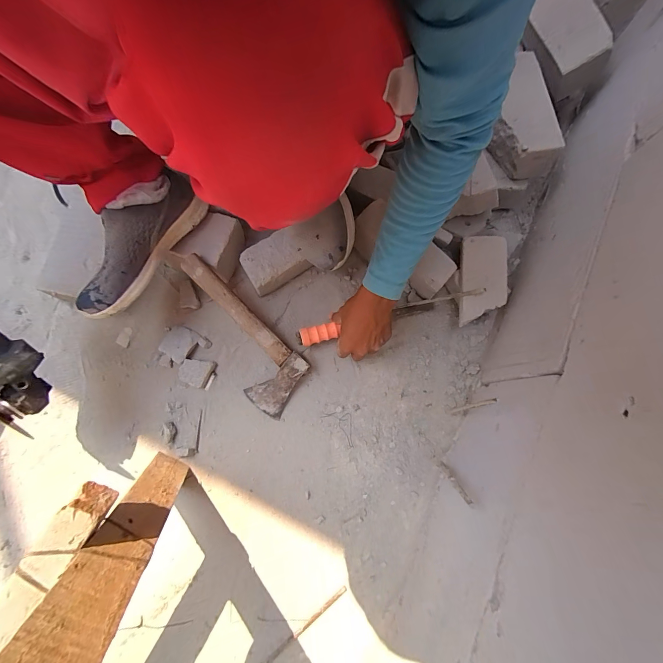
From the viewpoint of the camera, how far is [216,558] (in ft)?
1.775

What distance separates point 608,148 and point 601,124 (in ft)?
0.322

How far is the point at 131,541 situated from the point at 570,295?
57.2cm

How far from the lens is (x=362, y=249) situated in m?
0.608

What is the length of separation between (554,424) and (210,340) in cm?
54.8

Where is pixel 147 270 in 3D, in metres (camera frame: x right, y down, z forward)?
(-0.295, -0.098, 0.510)

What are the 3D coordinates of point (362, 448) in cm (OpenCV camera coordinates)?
(5.4, 21.0, 56.7)

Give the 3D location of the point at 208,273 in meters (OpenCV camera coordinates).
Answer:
(-0.212, -0.100, 0.546)

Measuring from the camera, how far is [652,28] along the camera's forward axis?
487 mm

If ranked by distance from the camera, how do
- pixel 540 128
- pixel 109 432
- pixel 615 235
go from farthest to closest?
1. pixel 109 432
2. pixel 540 128
3. pixel 615 235

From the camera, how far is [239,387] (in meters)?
0.596

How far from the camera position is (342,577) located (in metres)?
0.524

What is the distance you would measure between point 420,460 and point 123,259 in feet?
1.898

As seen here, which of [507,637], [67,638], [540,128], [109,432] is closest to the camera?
[67,638]

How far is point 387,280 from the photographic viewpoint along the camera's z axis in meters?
0.440

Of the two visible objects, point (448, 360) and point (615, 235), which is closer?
point (615, 235)

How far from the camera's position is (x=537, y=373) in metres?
0.391

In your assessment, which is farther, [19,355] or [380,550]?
[380,550]

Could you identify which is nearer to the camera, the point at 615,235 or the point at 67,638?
the point at 67,638

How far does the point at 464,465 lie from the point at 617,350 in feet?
0.845

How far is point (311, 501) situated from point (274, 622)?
0.615 ft

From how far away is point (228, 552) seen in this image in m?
0.543

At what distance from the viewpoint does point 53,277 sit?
21.76 inches
